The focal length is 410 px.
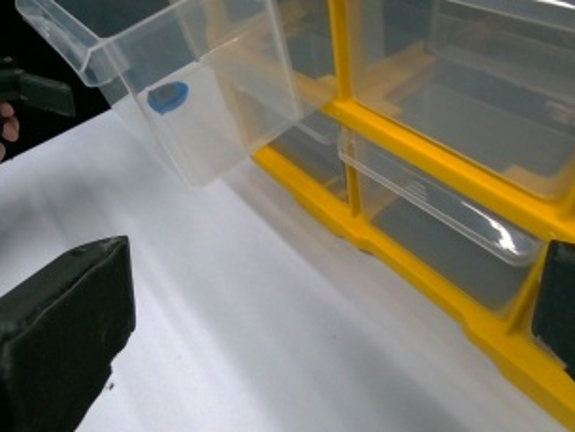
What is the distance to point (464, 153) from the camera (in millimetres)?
178

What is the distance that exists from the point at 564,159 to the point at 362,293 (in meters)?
0.162

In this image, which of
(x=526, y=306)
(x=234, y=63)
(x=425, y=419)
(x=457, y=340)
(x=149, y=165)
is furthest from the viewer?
(x=149, y=165)

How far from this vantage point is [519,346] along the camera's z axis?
215 millimetres

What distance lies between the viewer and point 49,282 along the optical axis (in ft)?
0.223

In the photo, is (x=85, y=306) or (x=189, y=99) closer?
(x=85, y=306)

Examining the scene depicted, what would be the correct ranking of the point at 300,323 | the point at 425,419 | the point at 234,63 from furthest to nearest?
the point at 300,323 > the point at 425,419 > the point at 234,63

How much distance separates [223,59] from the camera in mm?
174

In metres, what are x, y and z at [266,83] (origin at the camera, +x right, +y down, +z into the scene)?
(-0.010, -0.063, 0.195)

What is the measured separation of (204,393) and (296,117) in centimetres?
17.7

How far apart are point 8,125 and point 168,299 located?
0.204m

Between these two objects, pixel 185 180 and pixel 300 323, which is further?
pixel 300 323

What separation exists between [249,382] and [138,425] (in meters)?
0.073

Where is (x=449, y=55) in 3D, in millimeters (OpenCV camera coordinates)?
(63, -62, 158)

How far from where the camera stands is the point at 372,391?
0.237 metres

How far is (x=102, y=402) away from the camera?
26.4 centimetres

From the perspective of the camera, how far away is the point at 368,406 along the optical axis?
232 millimetres

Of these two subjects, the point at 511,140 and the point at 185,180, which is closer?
the point at 511,140

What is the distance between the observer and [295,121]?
21.9 centimetres

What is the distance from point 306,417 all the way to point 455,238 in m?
0.132

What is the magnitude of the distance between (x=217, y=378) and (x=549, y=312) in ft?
0.722

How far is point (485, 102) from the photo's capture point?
0.156 metres

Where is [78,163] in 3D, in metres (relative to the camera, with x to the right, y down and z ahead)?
(-0.230, -0.058, 0.452)
